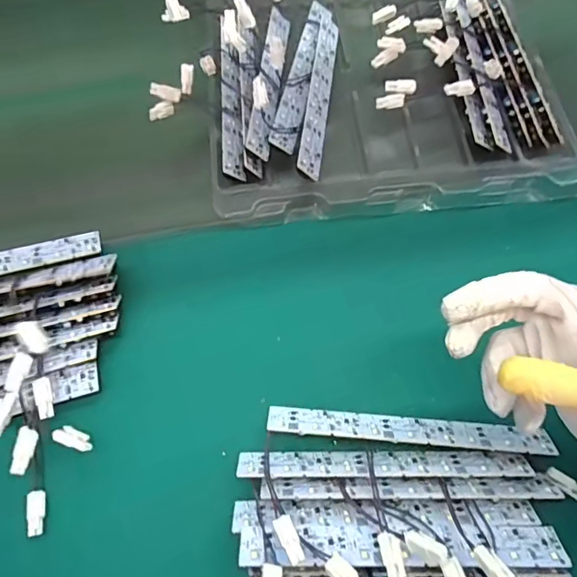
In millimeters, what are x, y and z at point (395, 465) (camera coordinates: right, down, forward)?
(71, 116, 331)

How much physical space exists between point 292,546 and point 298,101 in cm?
34.7

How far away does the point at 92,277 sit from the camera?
14.63 inches

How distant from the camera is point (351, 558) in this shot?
29.4 centimetres

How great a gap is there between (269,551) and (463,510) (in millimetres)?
128

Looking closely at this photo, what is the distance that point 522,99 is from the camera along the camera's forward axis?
0.425 m

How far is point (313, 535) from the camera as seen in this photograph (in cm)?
30.7

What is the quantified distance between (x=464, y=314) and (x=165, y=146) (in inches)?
14.83

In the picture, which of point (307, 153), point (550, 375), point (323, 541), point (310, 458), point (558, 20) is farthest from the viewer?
point (558, 20)

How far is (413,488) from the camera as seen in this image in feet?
1.068

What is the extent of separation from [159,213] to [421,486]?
0.367 m

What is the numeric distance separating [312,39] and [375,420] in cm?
35.3

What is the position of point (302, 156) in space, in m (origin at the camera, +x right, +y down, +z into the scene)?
(0.012, -0.110, 0.397)

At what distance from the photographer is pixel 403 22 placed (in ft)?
1.486

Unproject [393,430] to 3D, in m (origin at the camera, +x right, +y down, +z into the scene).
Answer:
(0.072, 0.096, 0.340)

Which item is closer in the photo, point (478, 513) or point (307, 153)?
point (478, 513)

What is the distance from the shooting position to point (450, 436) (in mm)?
339

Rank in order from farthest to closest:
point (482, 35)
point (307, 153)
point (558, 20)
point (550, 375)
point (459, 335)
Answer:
point (558, 20) → point (482, 35) → point (307, 153) → point (459, 335) → point (550, 375)

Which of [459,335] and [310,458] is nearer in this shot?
[459,335]

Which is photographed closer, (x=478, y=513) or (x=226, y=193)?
(x=478, y=513)

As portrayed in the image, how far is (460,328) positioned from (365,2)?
389 mm

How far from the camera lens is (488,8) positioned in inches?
18.43

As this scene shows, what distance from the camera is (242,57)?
1.475 ft
